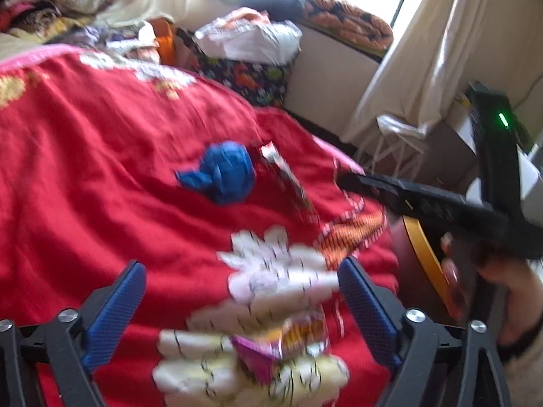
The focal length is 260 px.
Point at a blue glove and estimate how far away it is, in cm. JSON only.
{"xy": [220, 177], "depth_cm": 22.6}
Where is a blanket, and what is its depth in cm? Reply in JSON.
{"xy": [73, 181], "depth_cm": 18.0}
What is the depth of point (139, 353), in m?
0.12
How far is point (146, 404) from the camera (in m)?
0.10
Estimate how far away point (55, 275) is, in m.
0.12
